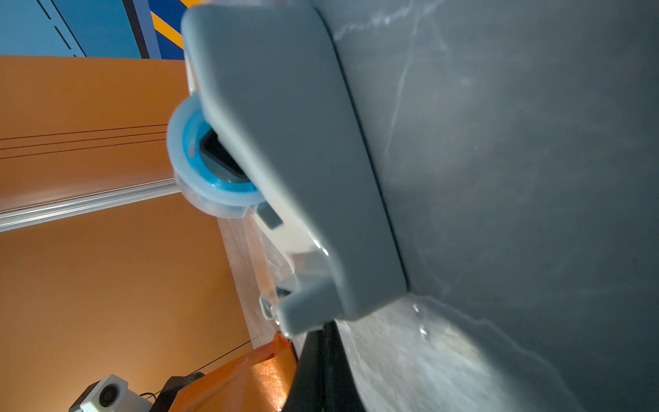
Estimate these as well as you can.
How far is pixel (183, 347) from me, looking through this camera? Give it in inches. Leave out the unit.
31.6
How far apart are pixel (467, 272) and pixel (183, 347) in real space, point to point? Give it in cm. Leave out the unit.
101.5
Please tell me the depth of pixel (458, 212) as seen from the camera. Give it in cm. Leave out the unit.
6.2
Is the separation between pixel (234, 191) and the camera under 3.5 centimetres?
no
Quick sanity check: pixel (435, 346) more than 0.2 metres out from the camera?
no
